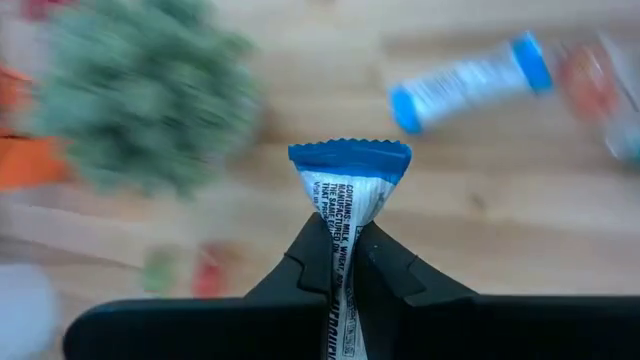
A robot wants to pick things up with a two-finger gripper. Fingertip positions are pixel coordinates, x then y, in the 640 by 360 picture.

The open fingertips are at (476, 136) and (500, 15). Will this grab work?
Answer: No

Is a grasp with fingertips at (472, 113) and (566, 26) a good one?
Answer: No

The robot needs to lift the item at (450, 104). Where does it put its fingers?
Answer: [[484, 34], [503, 121]]

